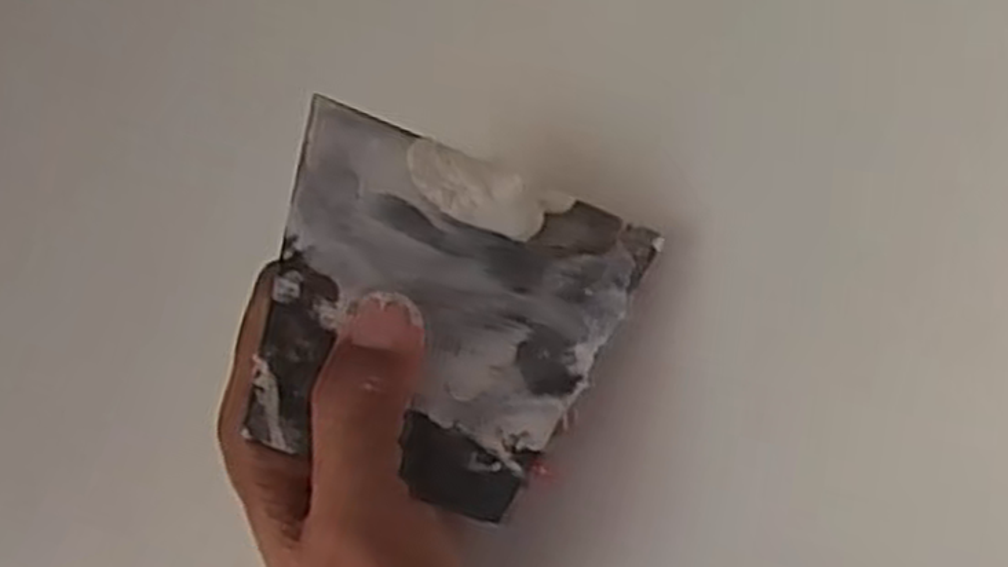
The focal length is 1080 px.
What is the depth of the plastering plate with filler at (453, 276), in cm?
31.3
